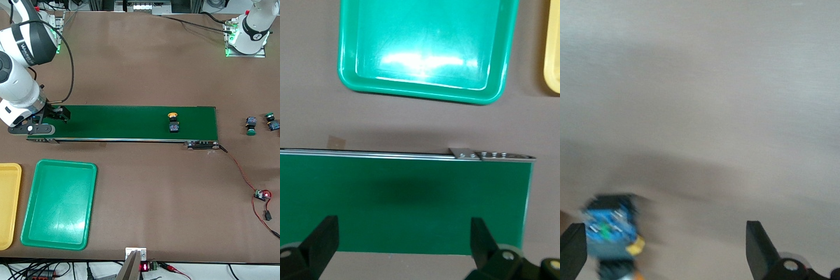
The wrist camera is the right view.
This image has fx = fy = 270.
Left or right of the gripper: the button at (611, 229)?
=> Left.
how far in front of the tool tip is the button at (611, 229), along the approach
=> 31 millimetres.
